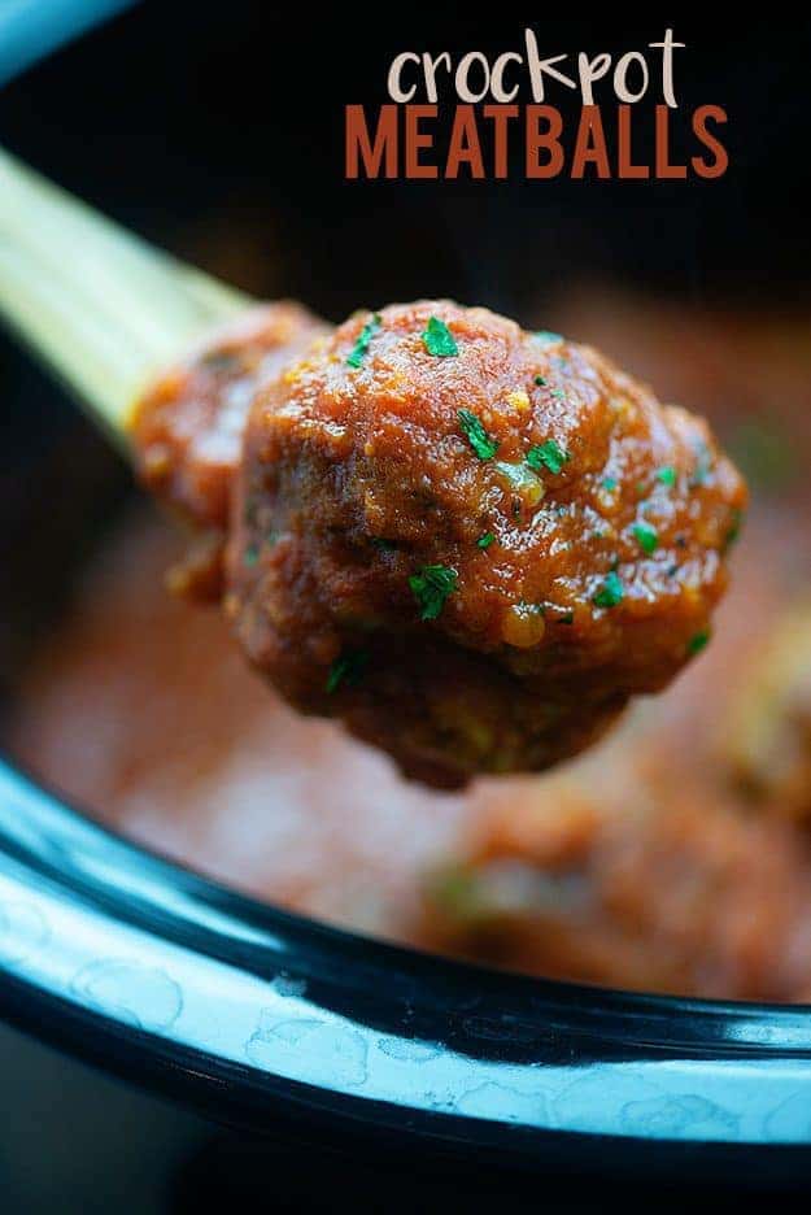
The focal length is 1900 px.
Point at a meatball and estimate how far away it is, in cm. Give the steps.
Pixel: (471, 539)
Edge pixels: (234, 504), (724, 574)
Apparent size = sqrt((724 - 234)^2 + (574 - 504)^2) = 495 px
Physical size: about 4.5 cm
Distance = focal length * physical size / apparent size = 1900 * 4.5 / 495 = 17.3 cm
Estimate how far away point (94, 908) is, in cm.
17.3
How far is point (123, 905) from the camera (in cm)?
17.4
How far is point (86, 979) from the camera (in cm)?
16.7
